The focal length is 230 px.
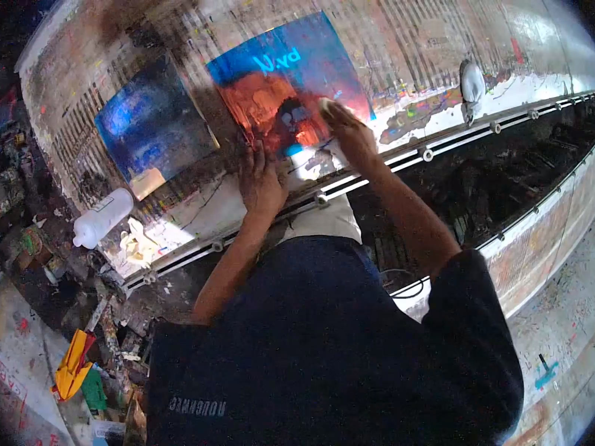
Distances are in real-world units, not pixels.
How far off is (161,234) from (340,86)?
2.077 ft

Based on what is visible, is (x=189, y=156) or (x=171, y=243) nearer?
(x=189, y=156)

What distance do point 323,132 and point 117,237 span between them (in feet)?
2.359

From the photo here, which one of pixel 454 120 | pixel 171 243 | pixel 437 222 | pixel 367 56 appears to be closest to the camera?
pixel 437 222

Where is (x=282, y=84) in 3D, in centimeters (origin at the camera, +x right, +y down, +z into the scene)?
(-3.3, -30.7, 44.0)

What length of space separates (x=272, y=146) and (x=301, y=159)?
76 millimetres

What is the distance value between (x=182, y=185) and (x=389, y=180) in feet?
1.622

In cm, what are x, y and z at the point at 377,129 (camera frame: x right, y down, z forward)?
(19.4, -22.8, 49.9)

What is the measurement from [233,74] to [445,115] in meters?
0.549

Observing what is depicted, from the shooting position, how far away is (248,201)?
18.18 inches

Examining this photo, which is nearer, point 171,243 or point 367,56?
point 367,56

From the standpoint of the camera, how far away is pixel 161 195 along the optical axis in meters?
0.546

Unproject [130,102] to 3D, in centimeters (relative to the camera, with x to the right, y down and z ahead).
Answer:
(-42.4, -31.2, 40.6)

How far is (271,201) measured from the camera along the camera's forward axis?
0.456 meters

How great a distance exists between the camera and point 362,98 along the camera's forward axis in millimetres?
461

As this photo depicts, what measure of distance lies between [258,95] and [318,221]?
0.322m

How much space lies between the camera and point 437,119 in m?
0.487

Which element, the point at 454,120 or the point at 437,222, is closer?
the point at 437,222

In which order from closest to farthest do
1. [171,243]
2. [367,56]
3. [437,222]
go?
[437,222], [367,56], [171,243]

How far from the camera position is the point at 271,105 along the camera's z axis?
1.523 feet

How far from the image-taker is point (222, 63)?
403 millimetres

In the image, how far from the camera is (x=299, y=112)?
0.476 metres

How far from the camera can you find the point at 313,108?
470 millimetres
